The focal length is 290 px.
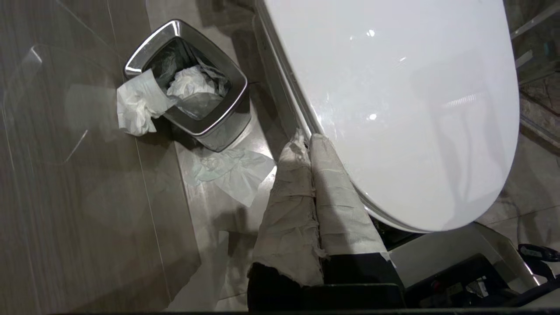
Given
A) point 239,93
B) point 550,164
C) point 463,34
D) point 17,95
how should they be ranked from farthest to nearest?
point 550,164 → point 239,93 → point 463,34 → point 17,95

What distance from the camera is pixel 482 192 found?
17.78 inches

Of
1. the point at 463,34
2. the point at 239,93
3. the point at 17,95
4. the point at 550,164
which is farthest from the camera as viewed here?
the point at 550,164

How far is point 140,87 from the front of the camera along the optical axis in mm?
566

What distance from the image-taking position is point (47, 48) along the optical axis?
388 mm

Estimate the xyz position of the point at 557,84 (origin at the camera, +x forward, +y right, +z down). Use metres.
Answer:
(0.932, 0.921, -0.257)

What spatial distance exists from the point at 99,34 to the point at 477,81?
2.322ft

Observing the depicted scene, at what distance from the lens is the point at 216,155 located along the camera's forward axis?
0.888 meters

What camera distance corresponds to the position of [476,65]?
46.4cm

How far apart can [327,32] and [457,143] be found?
273 millimetres

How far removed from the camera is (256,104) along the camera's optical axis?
36.21 inches

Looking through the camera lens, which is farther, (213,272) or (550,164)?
(550,164)

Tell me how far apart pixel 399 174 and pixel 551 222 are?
0.853 metres

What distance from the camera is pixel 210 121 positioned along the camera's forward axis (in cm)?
58.8

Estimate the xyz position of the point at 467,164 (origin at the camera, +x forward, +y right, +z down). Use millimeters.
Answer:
(452, 302, 4)

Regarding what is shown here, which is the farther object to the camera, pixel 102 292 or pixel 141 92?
pixel 141 92

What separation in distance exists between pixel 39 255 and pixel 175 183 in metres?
0.545

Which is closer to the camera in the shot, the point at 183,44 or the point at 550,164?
the point at 183,44

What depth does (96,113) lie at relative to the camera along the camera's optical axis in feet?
1.577

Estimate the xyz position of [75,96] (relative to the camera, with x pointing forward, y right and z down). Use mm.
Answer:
(426, -308, -100)

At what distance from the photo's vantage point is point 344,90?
443 mm

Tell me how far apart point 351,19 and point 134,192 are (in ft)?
1.647
